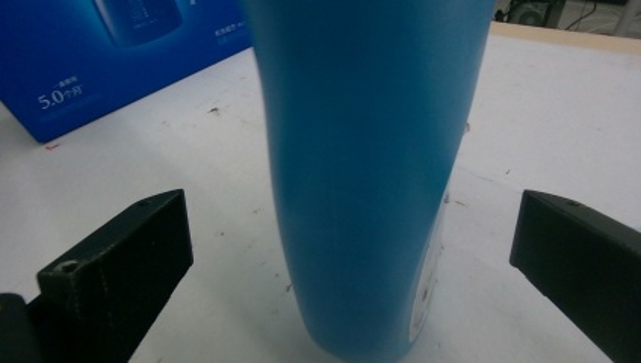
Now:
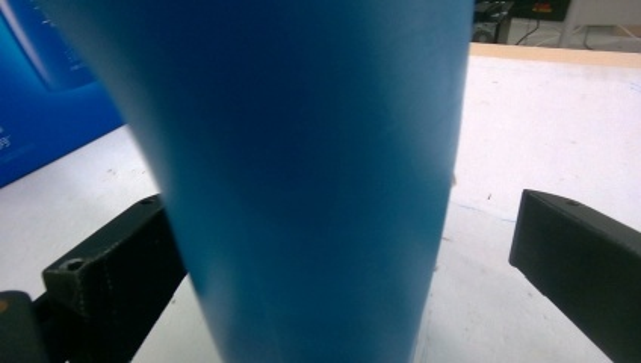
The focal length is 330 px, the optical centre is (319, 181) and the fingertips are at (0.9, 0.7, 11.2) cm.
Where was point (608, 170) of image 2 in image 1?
[628, 158]
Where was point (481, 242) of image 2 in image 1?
[495, 211]
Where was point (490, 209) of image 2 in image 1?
[507, 183]
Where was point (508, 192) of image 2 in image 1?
[526, 170]
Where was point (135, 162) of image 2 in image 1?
[186, 116]
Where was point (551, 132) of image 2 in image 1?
[578, 118]
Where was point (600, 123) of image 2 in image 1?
[631, 113]
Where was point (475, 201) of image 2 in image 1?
[494, 175]
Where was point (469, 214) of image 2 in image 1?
[487, 185]
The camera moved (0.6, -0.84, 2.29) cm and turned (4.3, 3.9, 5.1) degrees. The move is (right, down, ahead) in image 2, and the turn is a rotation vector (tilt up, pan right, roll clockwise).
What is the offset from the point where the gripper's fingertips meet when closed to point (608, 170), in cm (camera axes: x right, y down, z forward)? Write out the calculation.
In image 1: (628, 158)
Lens distortion: small
Without the rotation = (628, 158) rotated by (-4.3, -3.9, -5.1) degrees = (585, 159)
Shift in x = 585 − 608 = -23 px
Pixels from centre = 585 − 319 = 266 px
Depth = (focal length × move right − pixels from centre × move ahead) / shift = (330 × 0.6 − 266 × 2.29) / (-23) = (198 − 609.14) / (-23) = -411.14 / (-23) = 17.9 cm
Right of the camera = (x − centre x) × depth / focal length = (608 − 319) × 17.9 / 330 = 15.7 cm
Down from the camera = (y − centre y) × depth / focal length = (170 − 181) × 17.9 / 330 = -0.6 cm
Offset = (right, down, depth) − fingertips = (15.7, -0.6, 17.9) − (0.9, 0.7, 11.2) = (14.8, -1.3, 6.7) cm
If I closed now, would that point be between the fingertips? no
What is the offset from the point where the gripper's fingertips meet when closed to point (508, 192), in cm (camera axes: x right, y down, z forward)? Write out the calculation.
In image 1: (526, 170)
Lens distortion: small, but the point shifts too little to triangulate reliably
Estimated depth ≈ 17.4 cm
Right of the camera = (x − centre x) × depth / focal length = (508 − 319) × 17.4 / 330 = 10.0 cm
Down from the camera = (y − centre y) × depth / focal length = (192 − 181) × 17.4 / 330 = 0.6 cm
Offset = (right, down, depth) − fingertips = (10.0, 0.6, 17.4) − (0.9, 0.7, 11.2) = (9.1, -0.1, 6.2) cm
If I closed now, would that point be between the fingertips? no
